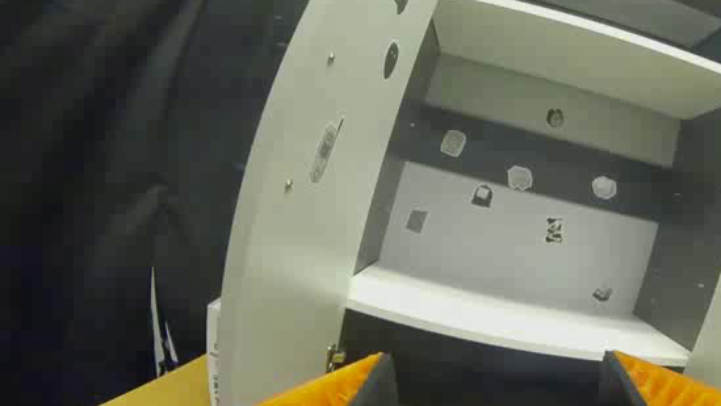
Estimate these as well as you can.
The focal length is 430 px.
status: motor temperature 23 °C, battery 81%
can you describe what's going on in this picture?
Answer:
a gripper with two fingers is facing an open white cabinet that has small stickers or cutouts stuck on its door and back. the shelf space inside looks mostly empty. dark fabric hangs on the left, with a bit of yellow surface below it.
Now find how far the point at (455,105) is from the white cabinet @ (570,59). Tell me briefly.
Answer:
My estimate is 239 millimetres.
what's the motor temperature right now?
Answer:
the motor temperature is 23 °C.
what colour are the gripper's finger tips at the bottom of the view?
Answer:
they're orange.
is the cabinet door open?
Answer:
yes, it's open
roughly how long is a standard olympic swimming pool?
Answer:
an olympic swimming pool is 50 metres long.
